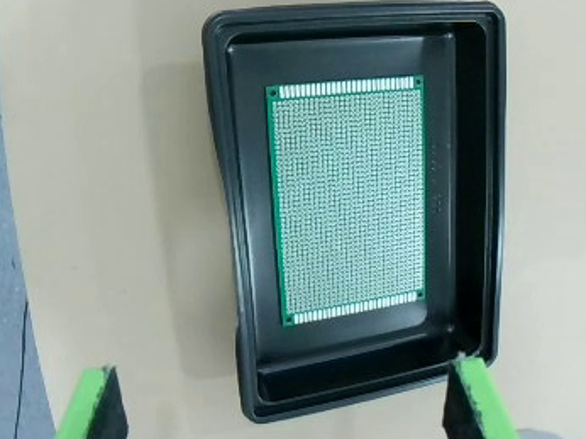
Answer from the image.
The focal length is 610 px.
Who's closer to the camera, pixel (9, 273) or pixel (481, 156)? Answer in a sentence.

For pixel (9, 273) versus pixel (481, 156), closer to the camera is pixel (481, 156).

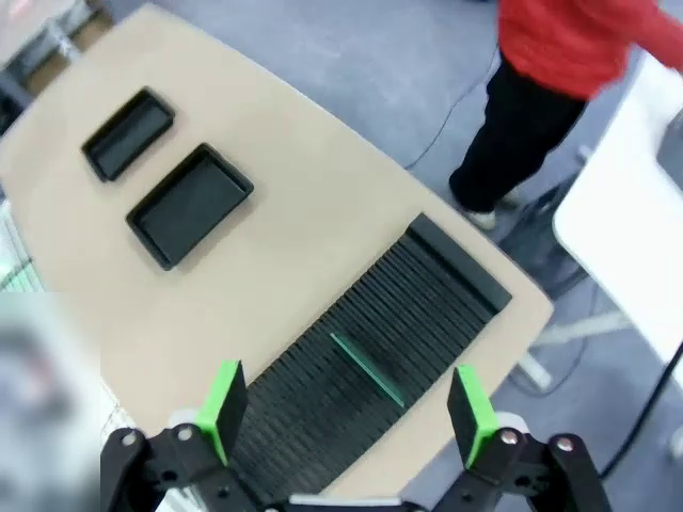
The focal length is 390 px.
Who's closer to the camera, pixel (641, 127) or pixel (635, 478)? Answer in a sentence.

For pixel (641, 127) versus pixel (635, 478), closer to the camera is pixel (641, 127).

